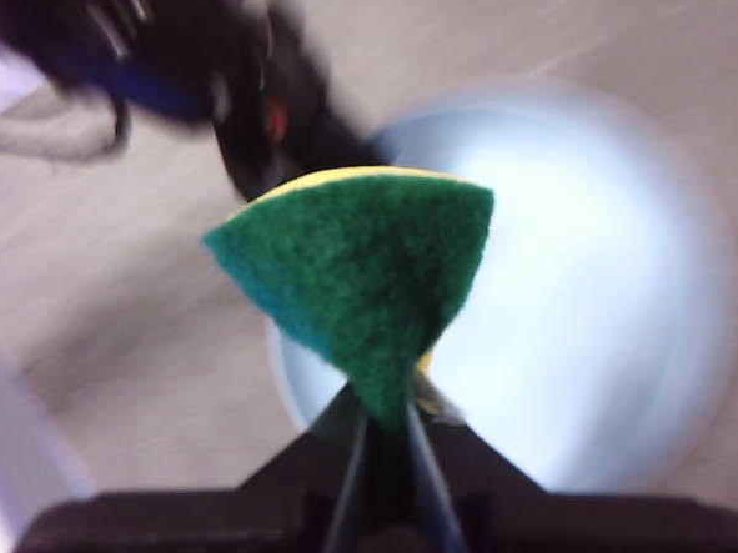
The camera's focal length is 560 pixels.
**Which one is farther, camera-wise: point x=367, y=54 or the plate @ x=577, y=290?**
Point x=367, y=54

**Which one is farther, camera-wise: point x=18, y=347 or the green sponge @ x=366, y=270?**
Point x=18, y=347

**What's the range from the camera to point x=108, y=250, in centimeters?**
About 45.1 cm

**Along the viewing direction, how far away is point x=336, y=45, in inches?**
About 20.7 in

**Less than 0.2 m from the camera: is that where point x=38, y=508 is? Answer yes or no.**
No

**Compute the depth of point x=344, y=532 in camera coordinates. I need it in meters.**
About 0.082 m

